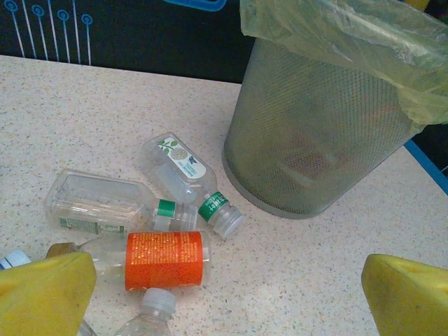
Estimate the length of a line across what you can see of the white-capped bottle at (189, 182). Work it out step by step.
Real size ≈ 16.3 cm
Edge pixels: (146, 142), (236, 227)
Size in the image = √((236 - 146)² + (227 - 142)²) = 124 px
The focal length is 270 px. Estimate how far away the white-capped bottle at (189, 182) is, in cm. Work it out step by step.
Distance = focal length · real size / size in the image = 270 · 16.3 / 124 = 35.5 cm
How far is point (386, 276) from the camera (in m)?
0.080
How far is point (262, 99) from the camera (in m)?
0.327
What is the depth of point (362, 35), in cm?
20.7
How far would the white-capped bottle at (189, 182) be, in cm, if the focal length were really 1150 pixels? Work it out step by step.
Distance = focal length · real size / size in the image = 1150 · 16.3 / 124 = 151.2 cm
